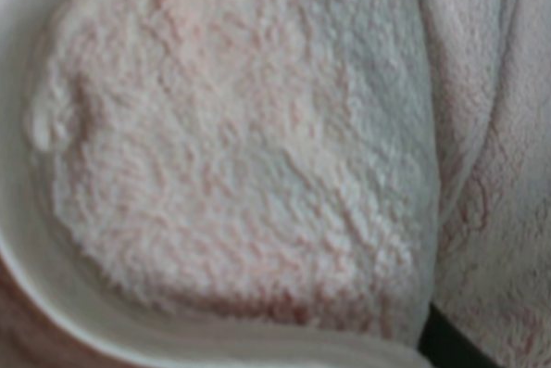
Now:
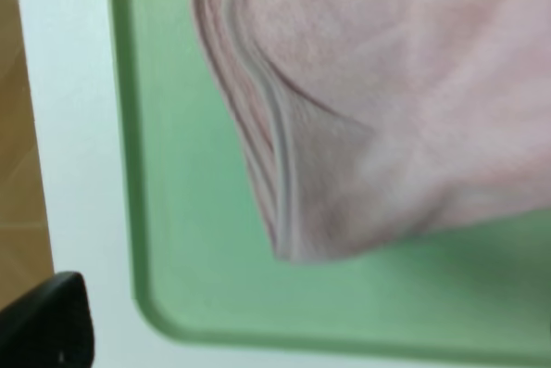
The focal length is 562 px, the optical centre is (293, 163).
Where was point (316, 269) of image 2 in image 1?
out of view
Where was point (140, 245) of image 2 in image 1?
out of view
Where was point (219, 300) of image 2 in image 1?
out of view
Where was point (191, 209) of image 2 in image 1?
out of view
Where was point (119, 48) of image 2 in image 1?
out of view
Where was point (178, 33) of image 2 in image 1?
out of view
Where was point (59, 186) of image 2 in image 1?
out of view
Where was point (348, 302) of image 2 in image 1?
out of view
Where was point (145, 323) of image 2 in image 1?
out of view
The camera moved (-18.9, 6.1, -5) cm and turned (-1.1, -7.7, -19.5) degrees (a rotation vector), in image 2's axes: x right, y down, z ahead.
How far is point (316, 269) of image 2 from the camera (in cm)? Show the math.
Same point in image 1: out of view, so can't triangulate
Depth by eye ≈ 31.6 cm
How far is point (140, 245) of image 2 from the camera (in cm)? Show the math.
Same point in image 1: out of view, so can't triangulate
Depth by eye ≈ 33.6 cm
